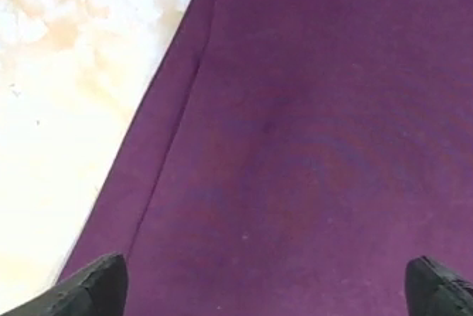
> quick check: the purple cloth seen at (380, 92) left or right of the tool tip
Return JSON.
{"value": "right"}
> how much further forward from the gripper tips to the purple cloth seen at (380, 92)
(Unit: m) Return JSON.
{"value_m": 0.108}
